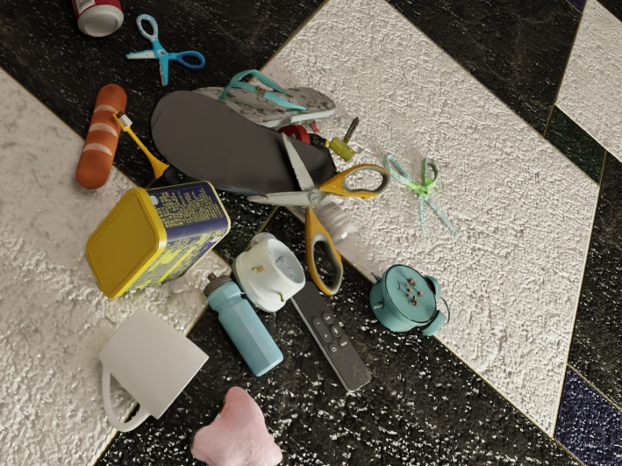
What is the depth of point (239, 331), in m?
0.922
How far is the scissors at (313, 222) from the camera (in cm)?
106.7
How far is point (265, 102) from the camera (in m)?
1.153
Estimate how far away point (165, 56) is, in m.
1.167
